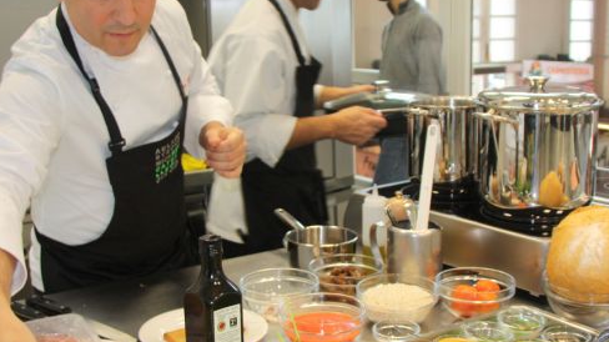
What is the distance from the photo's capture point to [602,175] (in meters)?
1.90

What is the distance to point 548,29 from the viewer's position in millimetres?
3076

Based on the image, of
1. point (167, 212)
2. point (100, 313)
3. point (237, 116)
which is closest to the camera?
point (100, 313)

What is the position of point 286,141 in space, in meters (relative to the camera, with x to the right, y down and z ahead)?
(-0.06, -0.10, 2.44)

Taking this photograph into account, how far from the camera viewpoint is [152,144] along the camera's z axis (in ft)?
5.84

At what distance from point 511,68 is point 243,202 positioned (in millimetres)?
1377

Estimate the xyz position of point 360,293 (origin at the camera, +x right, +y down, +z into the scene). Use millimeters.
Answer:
(104, 231, 1377)

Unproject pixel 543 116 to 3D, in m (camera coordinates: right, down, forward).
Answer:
(0.47, -0.11, 1.43)

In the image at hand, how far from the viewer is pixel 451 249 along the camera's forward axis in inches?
64.8

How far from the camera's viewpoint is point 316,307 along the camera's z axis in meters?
1.34

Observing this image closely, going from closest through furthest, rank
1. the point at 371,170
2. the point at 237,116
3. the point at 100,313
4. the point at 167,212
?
the point at 100,313 < the point at 167,212 < the point at 237,116 < the point at 371,170

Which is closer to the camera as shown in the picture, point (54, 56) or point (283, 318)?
point (283, 318)

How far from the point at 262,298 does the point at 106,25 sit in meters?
0.68

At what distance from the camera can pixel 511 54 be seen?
318 centimetres

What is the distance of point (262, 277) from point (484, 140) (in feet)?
1.82

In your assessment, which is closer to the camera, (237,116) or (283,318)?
(283,318)

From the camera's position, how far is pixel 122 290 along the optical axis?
5.37 ft

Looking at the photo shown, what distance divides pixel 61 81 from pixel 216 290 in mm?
822

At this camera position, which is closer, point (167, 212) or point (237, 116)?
point (167, 212)

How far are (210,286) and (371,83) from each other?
114 inches

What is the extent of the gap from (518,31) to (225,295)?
2499 mm

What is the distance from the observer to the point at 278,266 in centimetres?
173

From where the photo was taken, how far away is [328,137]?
2.51 meters
